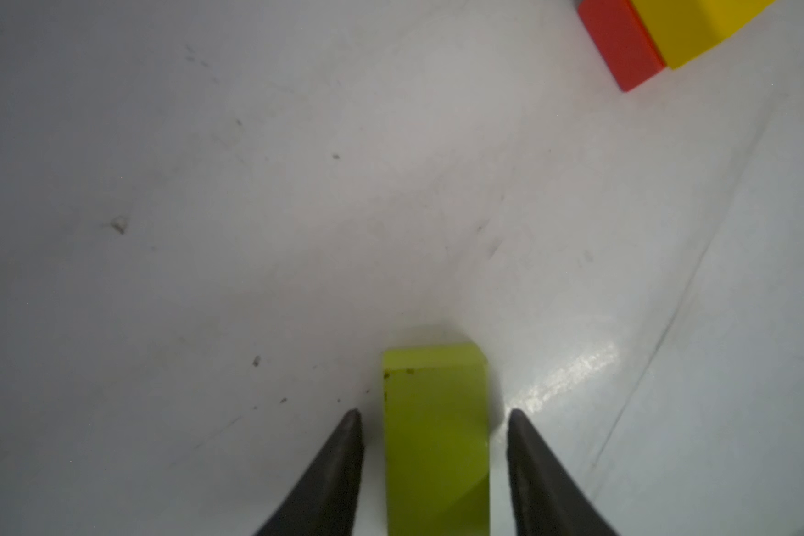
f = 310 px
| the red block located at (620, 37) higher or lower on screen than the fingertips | higher |
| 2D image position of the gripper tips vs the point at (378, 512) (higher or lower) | higher |
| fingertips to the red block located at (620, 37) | 12.3 centimeters |
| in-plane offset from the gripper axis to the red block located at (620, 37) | right: 5.5 centimeters; up: 10.0 centimeters |
